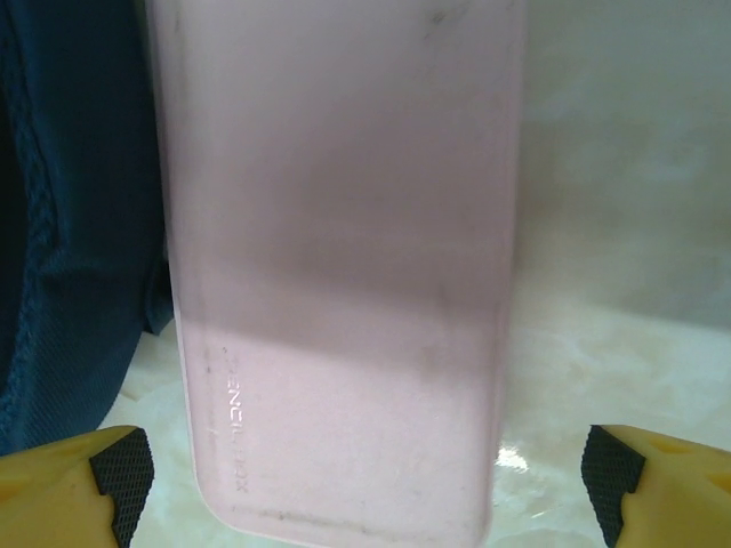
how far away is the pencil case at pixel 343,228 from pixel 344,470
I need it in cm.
8.0 centimetres

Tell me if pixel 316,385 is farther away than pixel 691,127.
Yes

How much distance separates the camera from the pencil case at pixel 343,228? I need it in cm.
12.9 centimetres

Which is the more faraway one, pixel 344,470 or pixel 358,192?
Pixel 344,470

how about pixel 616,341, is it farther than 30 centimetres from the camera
No

